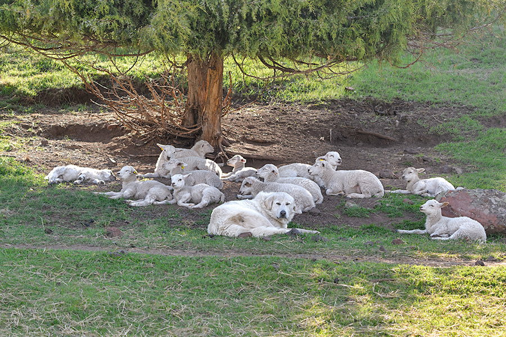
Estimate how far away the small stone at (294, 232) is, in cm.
1355.9
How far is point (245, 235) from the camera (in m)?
13.242
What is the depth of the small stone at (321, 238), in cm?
1312.9
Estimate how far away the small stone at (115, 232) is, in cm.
1341.4
